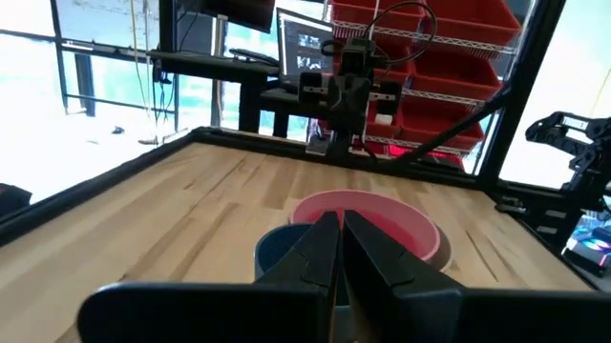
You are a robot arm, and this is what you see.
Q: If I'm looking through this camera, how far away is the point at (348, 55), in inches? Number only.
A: 22.2
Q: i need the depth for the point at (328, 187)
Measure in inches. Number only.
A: 25.0
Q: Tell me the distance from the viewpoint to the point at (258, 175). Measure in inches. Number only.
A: 25.0
